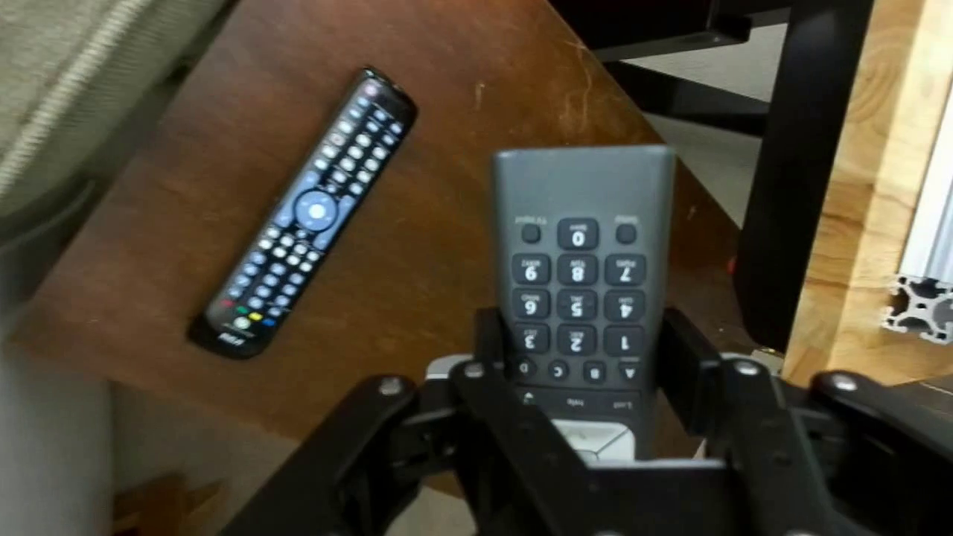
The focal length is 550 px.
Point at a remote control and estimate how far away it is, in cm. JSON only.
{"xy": [584, 287], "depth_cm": 15.4}
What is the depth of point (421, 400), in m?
0.12
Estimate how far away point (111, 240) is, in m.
0.33
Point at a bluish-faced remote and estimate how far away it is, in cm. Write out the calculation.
Pixel: (304, 215)
Edge pixels: (218, 353), (396, 85)
Size in the image = sqrt((396 - 218)**2 + (353 - 85)**2) = 322 px
Physical size ~ 21.3 cm
Depth = focal length * physical size / size in the image = 550 * 21.3 / 322 = 36.4 cm
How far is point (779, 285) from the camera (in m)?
0.40
